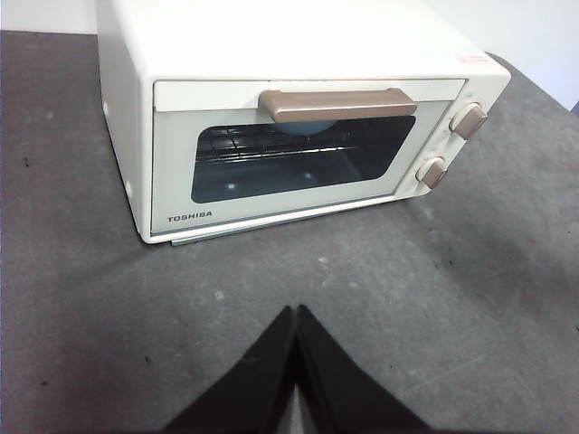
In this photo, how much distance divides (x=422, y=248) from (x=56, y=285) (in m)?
0.401

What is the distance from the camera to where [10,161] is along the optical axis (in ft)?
1.438

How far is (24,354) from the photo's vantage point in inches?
12.55

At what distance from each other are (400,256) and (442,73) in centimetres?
21.8

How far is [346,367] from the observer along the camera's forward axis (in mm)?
83

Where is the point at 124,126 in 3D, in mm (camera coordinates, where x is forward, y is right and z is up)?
(351, -146, 78)

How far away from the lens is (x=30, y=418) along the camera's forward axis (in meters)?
0.292

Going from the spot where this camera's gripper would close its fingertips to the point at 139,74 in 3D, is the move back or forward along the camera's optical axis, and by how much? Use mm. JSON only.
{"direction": "forward", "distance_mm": 138}

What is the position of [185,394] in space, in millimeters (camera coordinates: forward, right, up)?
(331, -89, -142)

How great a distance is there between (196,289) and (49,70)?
38.9cm

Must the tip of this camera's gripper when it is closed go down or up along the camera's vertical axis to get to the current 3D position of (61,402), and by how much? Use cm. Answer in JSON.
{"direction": "down", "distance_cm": 10.8}

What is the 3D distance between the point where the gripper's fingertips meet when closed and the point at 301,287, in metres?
0.311

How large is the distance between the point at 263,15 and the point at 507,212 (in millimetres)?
470

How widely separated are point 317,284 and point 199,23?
27.0 cm

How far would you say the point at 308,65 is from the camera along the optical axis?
0.314 metres

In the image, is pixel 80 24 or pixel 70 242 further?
pixel 80 24

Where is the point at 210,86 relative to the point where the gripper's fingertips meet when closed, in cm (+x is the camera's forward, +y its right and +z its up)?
(15.6, -5.9, 11.9)

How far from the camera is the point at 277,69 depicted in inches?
11.67

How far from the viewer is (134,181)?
35.2 centimetres

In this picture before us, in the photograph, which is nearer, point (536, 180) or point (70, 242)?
point (70, 242)

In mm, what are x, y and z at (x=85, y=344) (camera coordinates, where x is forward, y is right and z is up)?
(336, -171, -104)

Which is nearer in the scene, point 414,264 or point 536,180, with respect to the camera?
point 414,264

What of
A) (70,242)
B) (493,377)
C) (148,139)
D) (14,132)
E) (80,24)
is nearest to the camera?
(148,139)

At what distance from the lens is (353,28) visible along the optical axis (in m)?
0.384

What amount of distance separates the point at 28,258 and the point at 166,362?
0.526 feet

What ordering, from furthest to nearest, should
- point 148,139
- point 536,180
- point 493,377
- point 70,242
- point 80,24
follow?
point 536,180 → point 80,24 → point 493,377 → point 70,242 → point 148,139

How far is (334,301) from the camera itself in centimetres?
43.0
